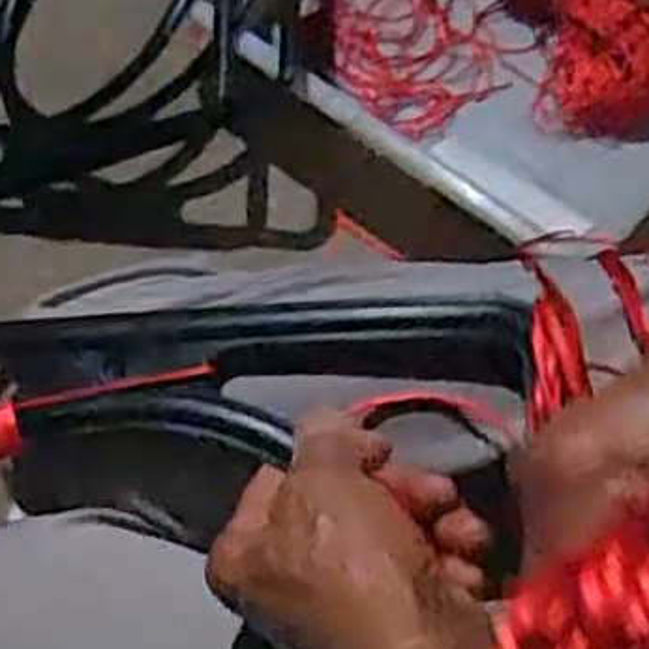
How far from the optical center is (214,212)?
945 millimetres

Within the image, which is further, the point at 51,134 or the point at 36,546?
the point at 51,134

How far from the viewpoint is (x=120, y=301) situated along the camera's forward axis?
0.953 meters

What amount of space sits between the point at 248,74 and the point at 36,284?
0.252 meters

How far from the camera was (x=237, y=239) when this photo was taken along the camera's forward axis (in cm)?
94.4

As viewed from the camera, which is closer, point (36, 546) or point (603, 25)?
point (36, 546)

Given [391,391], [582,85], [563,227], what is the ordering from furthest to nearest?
[582,85], [563,227], [391,391]

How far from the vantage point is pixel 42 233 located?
973 mm

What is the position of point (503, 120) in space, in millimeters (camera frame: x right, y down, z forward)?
(142, -160, 910)

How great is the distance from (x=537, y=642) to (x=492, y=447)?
189mm

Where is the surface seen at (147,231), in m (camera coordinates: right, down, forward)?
(-0.140, -0.073, 0.949)

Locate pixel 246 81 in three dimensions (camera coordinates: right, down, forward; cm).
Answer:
(-5.8, -18.6, 91.7)

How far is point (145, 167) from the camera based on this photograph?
939 mm

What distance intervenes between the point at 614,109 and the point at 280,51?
261mm

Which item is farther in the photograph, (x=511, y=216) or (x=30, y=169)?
(x=30, y=169)

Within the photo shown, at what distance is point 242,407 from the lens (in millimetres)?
412

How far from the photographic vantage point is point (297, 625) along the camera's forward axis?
12.96 inches

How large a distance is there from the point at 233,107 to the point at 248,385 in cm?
54.3

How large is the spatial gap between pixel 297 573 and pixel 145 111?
25.94 inches

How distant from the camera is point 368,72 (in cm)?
95.9

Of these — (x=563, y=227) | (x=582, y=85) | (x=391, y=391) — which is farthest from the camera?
(x=582, y=85)

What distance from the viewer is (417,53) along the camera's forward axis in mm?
964

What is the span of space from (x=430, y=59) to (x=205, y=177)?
0.208 metres
